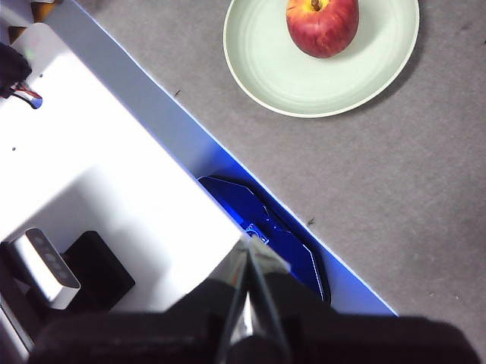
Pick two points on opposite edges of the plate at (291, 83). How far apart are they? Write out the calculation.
Physical size ≈ 18.7 cm
Opposite edges: (225, 58), (408, 58)
Apparent size = 408 - 225 = 183 px
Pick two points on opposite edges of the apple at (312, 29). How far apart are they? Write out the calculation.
Physical size ≈ 6.5 cm
Opposite edges: (288, 29), (357, 29)
Apparent size = 357 - 288 = 69 px
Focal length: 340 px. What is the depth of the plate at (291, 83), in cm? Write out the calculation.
Distance = focal length × physical size / apparent size = 340 × 18.7 / 183 = 34.7 cm
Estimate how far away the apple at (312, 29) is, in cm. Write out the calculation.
Distance = focal length × physical size / apparent size = 340 × 6.5 / 69 = 32.0 cm
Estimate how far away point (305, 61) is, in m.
0.380
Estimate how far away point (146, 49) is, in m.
0.432
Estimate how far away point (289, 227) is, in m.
1.004
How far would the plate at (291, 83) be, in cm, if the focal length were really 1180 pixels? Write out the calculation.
Distance = focal length × physical size / apparent size = 1180 × 18.7 / 183 = 120.6 cm
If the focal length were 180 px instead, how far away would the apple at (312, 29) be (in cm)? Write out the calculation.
Distance = focal length × physical size / apparent size = 180 × 6.5 / 69 = 17.0 cm
